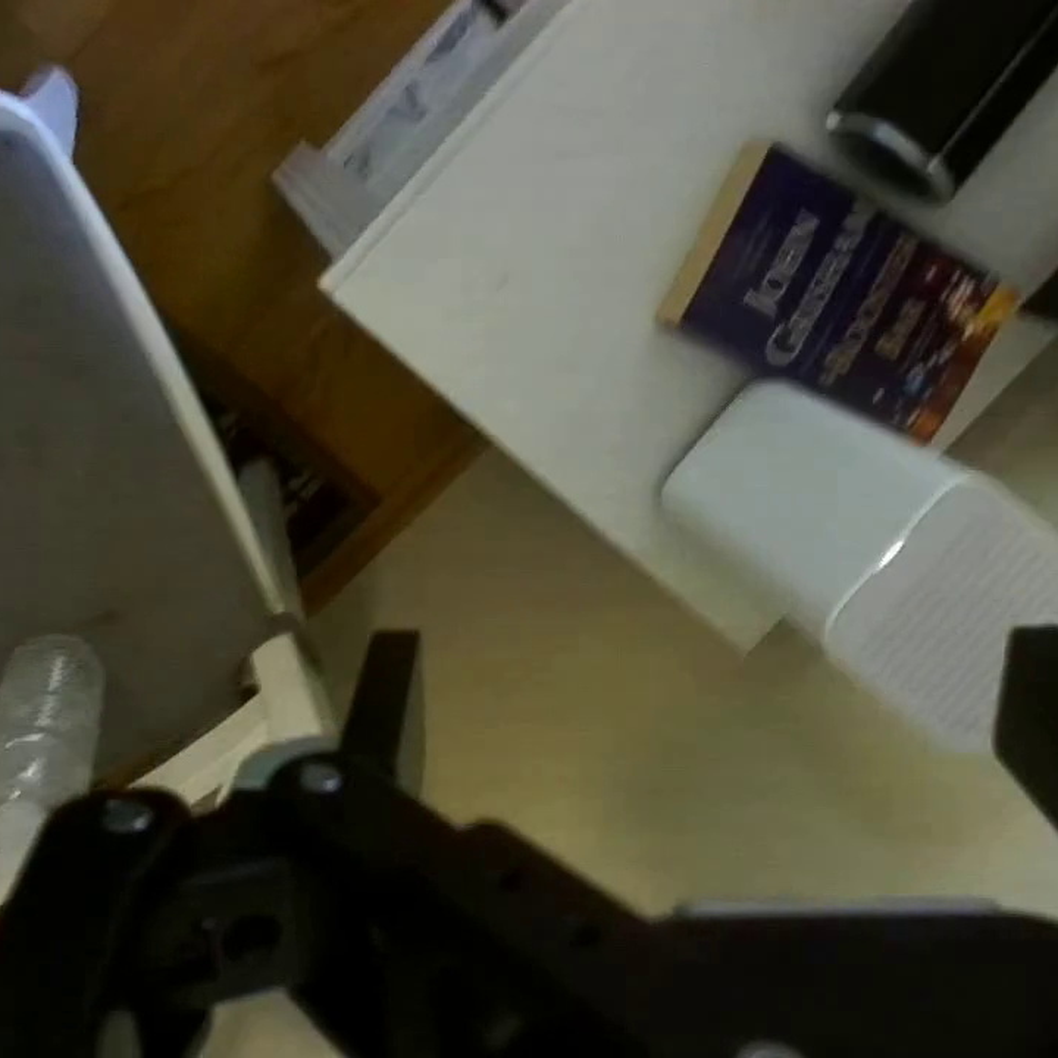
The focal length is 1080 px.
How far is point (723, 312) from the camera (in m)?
0.572
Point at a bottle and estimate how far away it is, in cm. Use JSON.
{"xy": [34, 754], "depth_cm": 58.8}
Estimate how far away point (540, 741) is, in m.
0.857
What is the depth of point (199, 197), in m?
1.085
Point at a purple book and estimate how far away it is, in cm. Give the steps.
Position in the image: (819, 291)
Endpoints: (794, 379), (887, 214)
Size in pixels = sqrt((887 - 794)^2 + (379 - 214)^2) = 189 px
Physical size ≈ 9.9 cm
Depth = focal length * physical size / size in pixels = 1080 * 9.9 / 189 = 56.6 cm
